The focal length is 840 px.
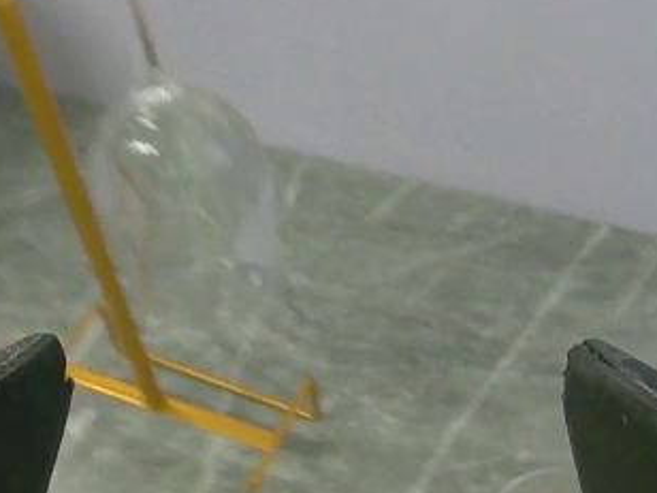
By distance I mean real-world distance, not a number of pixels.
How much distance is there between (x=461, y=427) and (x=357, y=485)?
0.241 feet

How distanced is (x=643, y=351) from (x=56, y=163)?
382 mm

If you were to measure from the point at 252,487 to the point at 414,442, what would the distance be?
0.099 metres

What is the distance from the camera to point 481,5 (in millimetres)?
542

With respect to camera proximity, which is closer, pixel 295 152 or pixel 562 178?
pixel 562 178

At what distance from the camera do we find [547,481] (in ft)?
0.844

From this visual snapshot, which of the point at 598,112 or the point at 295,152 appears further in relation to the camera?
the point at 295,152

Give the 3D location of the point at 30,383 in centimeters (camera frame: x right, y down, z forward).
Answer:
(-4.8, 2.2, 13.5)

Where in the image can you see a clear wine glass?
(182,184)

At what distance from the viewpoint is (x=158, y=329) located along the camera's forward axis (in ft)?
1.863

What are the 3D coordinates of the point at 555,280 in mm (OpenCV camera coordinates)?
(159, 24, 583)

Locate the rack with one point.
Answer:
(35, 88)

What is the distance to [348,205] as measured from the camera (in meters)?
0.646

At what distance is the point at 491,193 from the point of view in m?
0.646

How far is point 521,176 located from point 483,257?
72 millimetres

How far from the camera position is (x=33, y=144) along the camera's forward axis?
0.718 meters

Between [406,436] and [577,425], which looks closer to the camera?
[577,425]

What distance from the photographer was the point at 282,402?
522mm

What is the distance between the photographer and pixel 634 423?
0.111 metres
